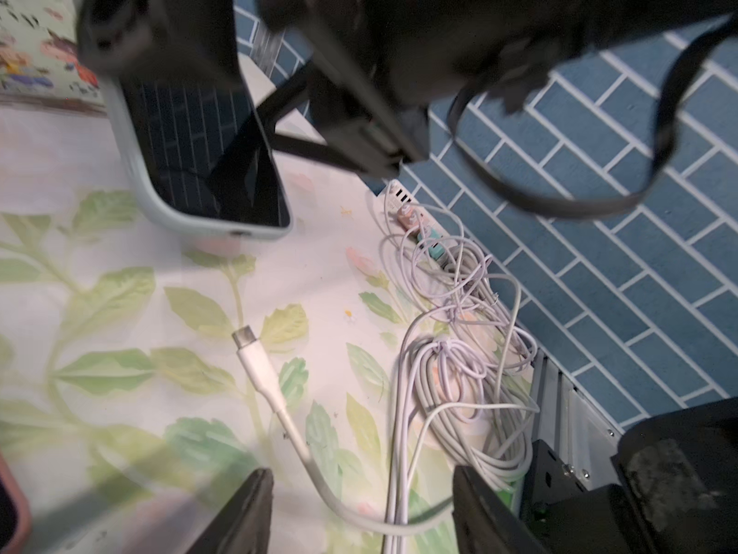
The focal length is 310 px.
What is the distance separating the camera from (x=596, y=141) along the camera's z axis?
41.7 cm

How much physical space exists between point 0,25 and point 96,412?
22.0 cm

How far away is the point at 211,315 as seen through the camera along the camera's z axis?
0.192 meters

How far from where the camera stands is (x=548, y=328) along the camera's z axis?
19.61 inches

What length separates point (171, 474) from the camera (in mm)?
131

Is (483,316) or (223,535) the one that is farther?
(483,316)

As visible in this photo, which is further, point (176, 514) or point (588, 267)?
point (588, 267)

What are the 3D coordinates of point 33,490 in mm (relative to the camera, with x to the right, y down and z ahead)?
(-121, 72, 104)

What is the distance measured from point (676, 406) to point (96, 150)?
0.708 m

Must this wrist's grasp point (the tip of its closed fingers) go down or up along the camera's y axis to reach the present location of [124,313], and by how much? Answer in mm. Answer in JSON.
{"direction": "up", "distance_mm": 38}

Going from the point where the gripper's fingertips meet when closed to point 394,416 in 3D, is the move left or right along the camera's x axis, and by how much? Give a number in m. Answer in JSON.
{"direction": "right", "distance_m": 0.021}

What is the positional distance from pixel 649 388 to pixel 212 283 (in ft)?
1.906

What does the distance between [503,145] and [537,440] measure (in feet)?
1.209

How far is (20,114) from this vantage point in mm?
201

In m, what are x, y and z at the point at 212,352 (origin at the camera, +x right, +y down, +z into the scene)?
(-0.092, 0.042, 0.177)

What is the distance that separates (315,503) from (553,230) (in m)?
0.465

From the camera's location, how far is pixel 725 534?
143 millimetres

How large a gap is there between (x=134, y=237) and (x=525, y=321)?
0.523m

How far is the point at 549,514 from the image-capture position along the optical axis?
0.230m

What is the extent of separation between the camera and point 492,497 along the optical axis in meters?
0.075

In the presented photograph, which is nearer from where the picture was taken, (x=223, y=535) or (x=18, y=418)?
(x=223, y=535)

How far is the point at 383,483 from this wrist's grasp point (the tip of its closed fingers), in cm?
11.9

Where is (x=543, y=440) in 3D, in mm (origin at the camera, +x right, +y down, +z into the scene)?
(190, 168, 334)

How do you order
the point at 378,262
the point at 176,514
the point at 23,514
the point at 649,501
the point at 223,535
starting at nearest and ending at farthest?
the point at 223,535
the point at 23,514
the point at 176,514
the point at 649,501
the point at 378,262

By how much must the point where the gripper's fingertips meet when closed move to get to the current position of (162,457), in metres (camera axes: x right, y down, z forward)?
(-0.091, 0.020, 0.041)

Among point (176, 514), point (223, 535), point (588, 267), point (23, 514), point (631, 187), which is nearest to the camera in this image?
point (223, 535)

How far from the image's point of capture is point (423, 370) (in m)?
0.267
